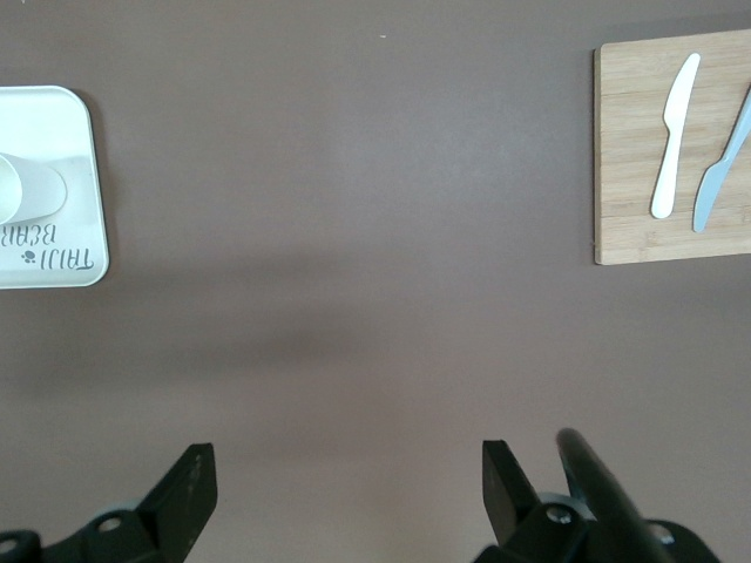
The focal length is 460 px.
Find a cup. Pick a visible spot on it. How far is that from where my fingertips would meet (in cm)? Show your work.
Where the fingertips would meet: at (348, 448), depth ≈ 16.4 cm
Cup: at (32, 190), depth ≈ 45.6 cm
Ahead = object depth - fingertip depth = 45.6 - 16.4 = 29.2 cm
Right of the fingertips ≈ -34.0 cm
Down from the fingertips ≈ -15.4 cm
Distance = sqrt(ahead^2 + right^2 + down^2) = sqrt(29.2^2 + (-34.0)^2 + (-15.4)^2) = 47.4 cm
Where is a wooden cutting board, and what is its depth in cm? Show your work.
Location: (637, 70)
Opposite edges: (672, 38), (672, 258)
Size in the image = 258 - 38 = 220 px
Physical size ≈ 23.6 cm
Distance from the camera = focal length * physical size / size in the image = 460 * 23.6 / 220 = 49.3 cm
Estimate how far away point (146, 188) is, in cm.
51.6
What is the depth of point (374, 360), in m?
0.55
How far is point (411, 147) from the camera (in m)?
0.51
